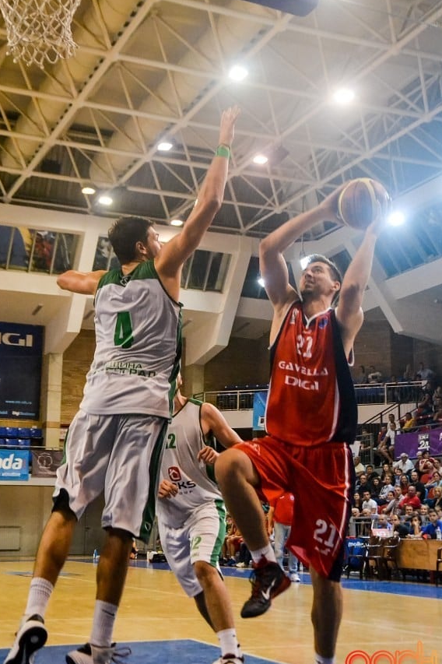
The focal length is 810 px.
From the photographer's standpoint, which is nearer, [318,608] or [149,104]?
[318,608]

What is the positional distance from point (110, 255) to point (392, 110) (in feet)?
39.4

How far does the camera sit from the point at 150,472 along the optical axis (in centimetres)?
400

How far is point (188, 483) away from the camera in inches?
229

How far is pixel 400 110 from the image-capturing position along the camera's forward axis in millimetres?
19054

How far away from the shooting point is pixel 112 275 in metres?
4.42

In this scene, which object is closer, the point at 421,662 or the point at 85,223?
the point at 421,662

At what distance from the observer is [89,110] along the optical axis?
864 inches

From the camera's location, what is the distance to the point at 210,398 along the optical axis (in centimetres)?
3125

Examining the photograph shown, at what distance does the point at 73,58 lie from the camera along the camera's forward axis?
18098 millimetres

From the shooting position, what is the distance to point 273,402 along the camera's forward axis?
4480 mm

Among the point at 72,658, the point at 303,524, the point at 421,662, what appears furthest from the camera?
the point at 421,662

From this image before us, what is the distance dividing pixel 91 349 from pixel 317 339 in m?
27.8

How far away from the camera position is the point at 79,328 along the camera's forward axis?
90.4ft

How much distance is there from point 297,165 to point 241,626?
1690cm

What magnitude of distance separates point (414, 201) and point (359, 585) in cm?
1269

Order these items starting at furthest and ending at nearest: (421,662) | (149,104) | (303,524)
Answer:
(149,104)
(421,662)
(303,524)

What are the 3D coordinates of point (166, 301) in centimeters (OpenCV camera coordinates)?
(-28, -16, 420)

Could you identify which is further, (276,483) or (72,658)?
(276,483)

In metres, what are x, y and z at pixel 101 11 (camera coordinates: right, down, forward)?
(-2.39, -6.41, 16.24)

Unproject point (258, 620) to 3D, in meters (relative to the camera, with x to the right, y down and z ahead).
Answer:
(0.40, 3.06, 8.54)

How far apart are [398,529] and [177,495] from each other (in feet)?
37.2

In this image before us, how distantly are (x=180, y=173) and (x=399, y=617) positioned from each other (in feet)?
65.9
